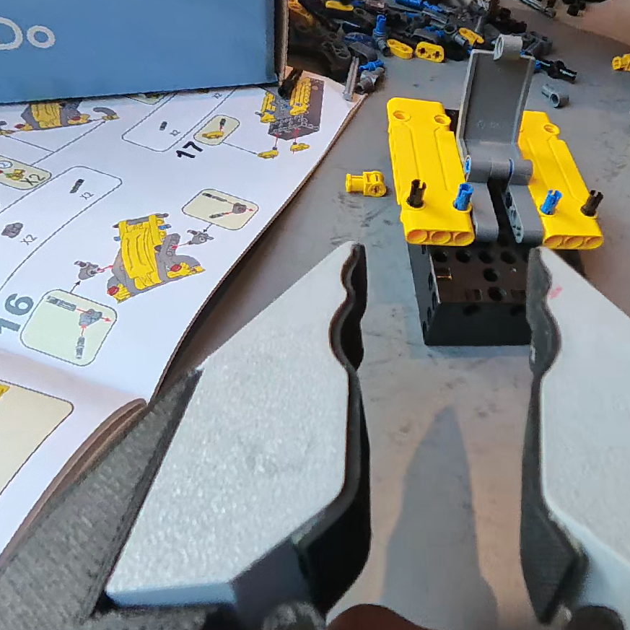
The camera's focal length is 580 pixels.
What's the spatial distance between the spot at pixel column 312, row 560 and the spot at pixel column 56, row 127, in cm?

roughly 22.4 cm

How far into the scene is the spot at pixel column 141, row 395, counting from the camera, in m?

roughly 0.180 m

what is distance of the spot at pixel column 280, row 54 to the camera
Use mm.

roughly 267 mm

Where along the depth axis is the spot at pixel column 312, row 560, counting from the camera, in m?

roughly 0.071 m

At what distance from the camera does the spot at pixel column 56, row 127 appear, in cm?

roughly 24.8 cm

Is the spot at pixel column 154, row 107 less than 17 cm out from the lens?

no

